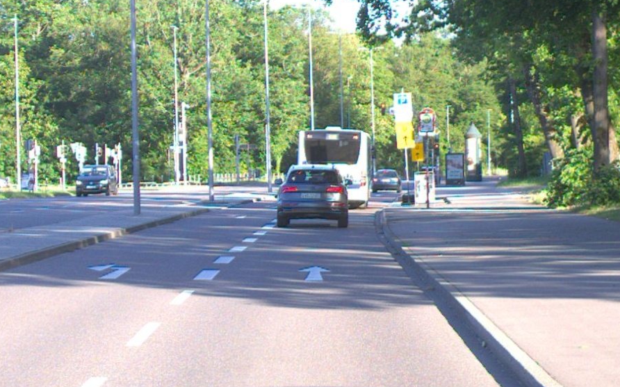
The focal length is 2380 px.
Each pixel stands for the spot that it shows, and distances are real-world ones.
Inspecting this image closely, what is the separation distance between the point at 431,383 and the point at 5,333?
19.2 feet

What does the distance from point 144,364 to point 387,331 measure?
415cm

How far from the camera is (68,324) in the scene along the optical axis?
22632 millimetres

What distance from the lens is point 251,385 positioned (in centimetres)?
1665

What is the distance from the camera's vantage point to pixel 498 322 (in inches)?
858

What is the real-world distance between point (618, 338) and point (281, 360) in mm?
2744

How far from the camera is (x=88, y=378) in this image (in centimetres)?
1699

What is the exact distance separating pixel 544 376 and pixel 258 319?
24.4 feet

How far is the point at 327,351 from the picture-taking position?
63.5 ft

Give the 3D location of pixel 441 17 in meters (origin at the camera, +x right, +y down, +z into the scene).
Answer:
(3.50, -4.66, 63.38)

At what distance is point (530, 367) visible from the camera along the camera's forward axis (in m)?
17.8

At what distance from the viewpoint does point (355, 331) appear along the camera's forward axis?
22.0 meters

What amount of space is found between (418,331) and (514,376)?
4.62 meters

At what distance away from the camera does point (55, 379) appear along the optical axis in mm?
16936

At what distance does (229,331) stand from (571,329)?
337cm

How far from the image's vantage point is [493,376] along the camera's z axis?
17382 mm

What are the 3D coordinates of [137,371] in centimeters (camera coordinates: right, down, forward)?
(-128, 132, 1773)

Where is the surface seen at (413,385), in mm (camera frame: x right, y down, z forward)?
(730, 1346, 16787)
